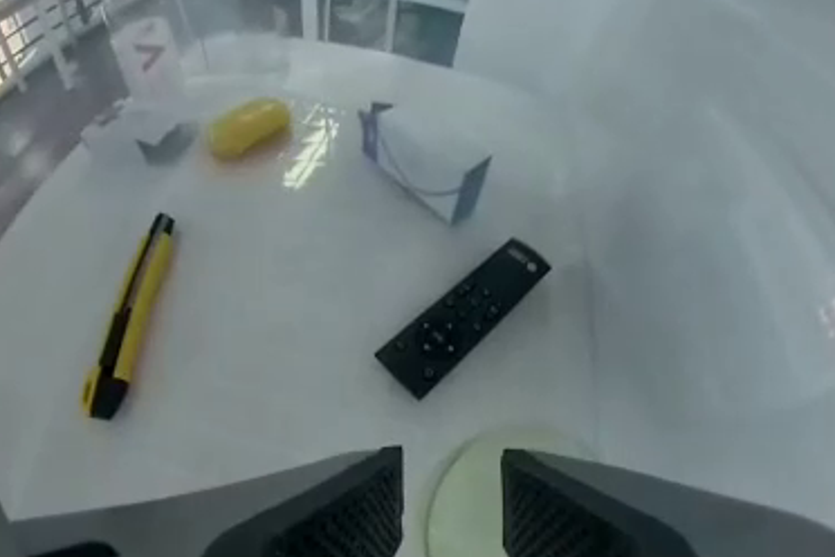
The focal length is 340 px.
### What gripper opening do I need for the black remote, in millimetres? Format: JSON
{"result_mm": 45}

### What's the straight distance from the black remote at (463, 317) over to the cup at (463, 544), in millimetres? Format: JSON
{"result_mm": 162}

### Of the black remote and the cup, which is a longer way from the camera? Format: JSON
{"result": "black remote"}

